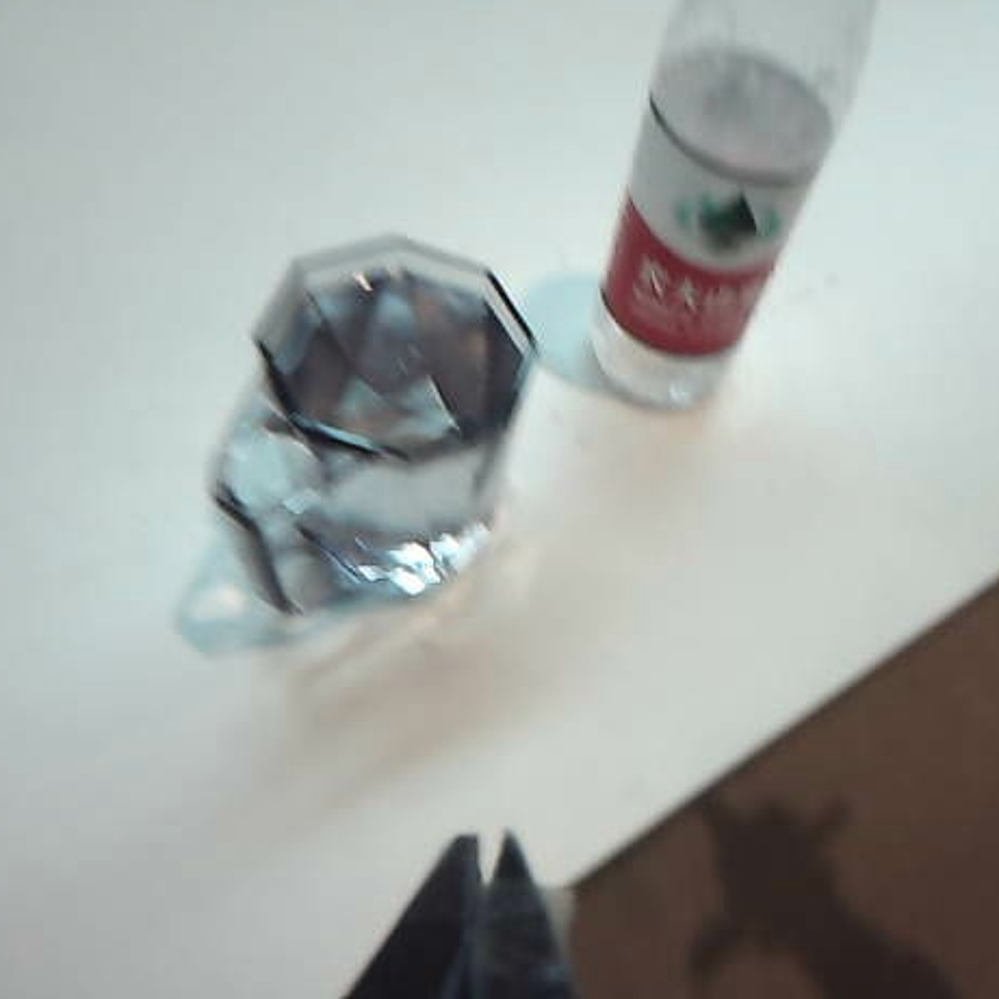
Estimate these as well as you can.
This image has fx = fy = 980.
Q1. You're trying to reach the bottle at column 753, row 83. Move left or right?
A1. right

Q2. Quick check: fingertips to the bottle, along the approach axis, how far?
A2. 26.1 cm

Q3. Quick one: in the hand's frame, is the bottle up or down from the tool line, and how far?
A3. up: 3.9 cm

